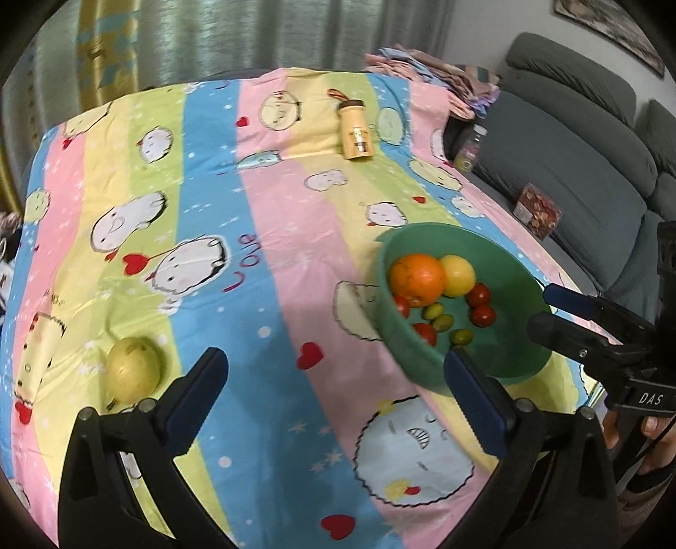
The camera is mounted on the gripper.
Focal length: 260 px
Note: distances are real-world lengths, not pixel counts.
<question>how far away is the spot at (335, 142) from the spot at (508, 246)</question>
<answer>44.7 centimeters</answer>
<question>Depth of the spot at (508, 246) from the viewer?</question>
<answer>43.1 centimeters</answer>
<question>The spot at (335, 142) is how far from the camera?</question>
<answer>55.7 centimeters</answer>
<question>depth of the spot at (384, 119)</question>
<answer>58.0 centimeters</answer>
<question>ok so the spot at (243, 185) and the spot at (203, 411), which one is further away from the camera in this shot</question>
<answer>the spot at (243, 185)</answer>
<question>I need to know if the spot at (246, 194) is closer than 21 centimeters to the camera. Reply YES or NO.</question>
<answer>NO</answer>
<question>For this image, determine the depth of the spot at (506, 317).</question>
<answer>27.8 centimeters</answer>
<question>How far from the spot at (203, 411) is the spot at (243, 185)?</question>
<answer>42.0 centimeters</answer>
